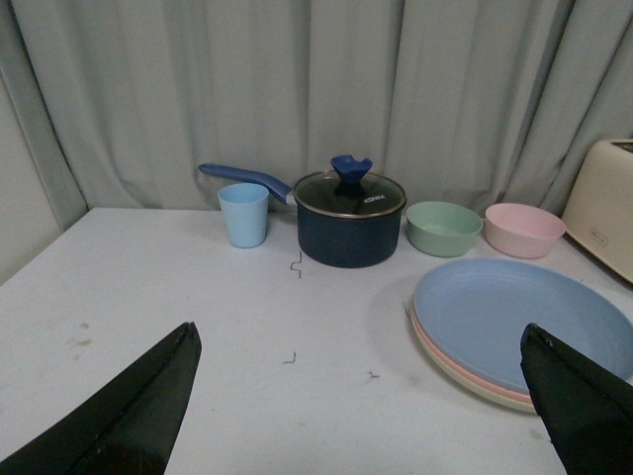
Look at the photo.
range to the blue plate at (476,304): 0.501m
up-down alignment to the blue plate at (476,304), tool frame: down: 0.249m
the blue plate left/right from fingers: right: 0.195m
